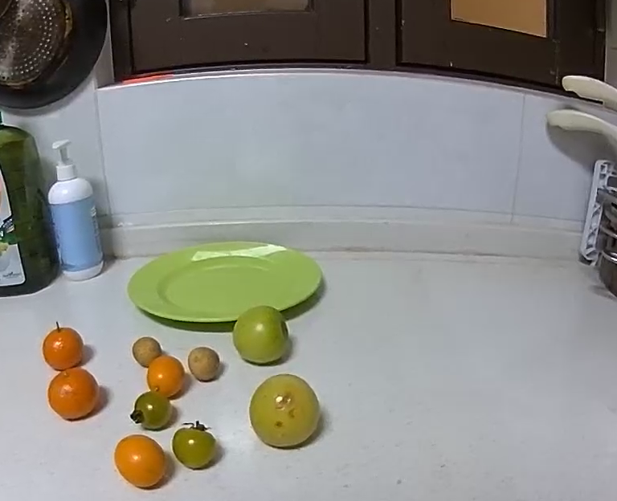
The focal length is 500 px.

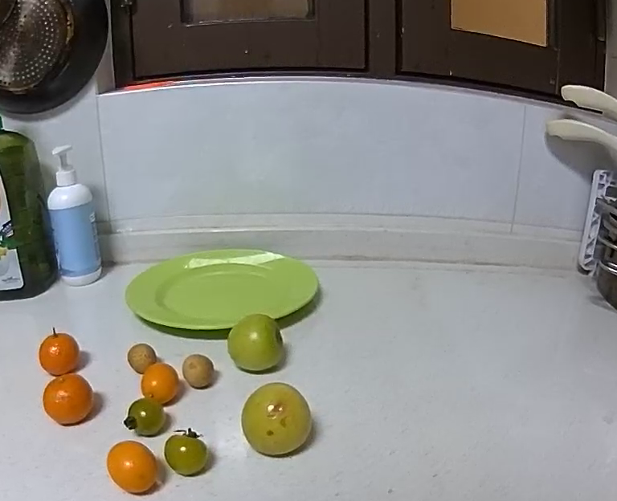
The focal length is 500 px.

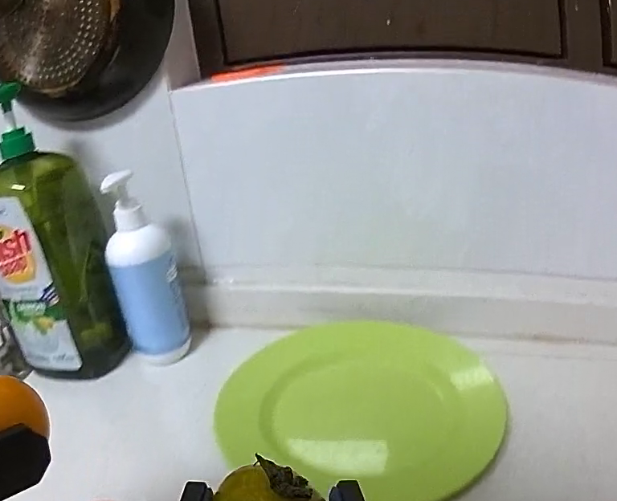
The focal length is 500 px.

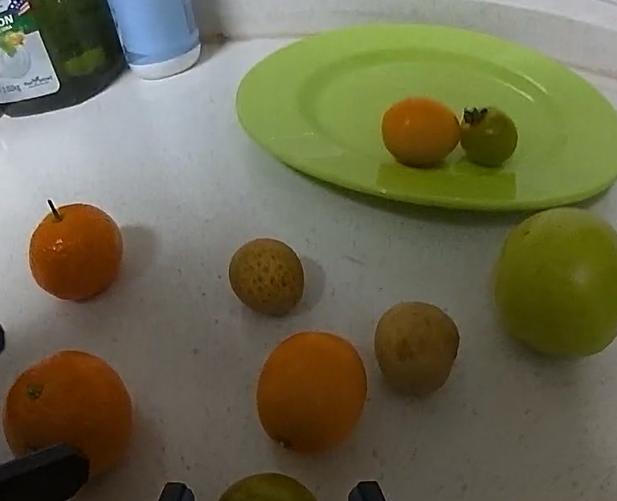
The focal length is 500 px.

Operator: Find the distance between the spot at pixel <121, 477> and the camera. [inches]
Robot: 5 in
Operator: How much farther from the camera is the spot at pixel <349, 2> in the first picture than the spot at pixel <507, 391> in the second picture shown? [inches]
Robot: 10 in
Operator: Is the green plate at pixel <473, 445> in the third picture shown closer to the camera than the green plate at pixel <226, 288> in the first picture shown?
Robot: yes
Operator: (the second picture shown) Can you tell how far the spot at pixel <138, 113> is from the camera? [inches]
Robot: 25 in
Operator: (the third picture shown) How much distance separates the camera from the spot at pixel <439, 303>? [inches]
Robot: 18 in
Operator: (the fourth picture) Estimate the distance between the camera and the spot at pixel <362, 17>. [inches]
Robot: 14 in
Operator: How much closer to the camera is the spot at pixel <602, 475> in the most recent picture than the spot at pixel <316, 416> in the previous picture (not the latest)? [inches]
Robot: 9 in
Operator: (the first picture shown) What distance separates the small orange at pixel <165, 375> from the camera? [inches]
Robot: 14 in
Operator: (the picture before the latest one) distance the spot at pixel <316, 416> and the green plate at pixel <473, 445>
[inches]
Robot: 5 in
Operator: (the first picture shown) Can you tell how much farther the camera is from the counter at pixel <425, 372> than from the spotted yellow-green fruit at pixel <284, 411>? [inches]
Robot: 4 in
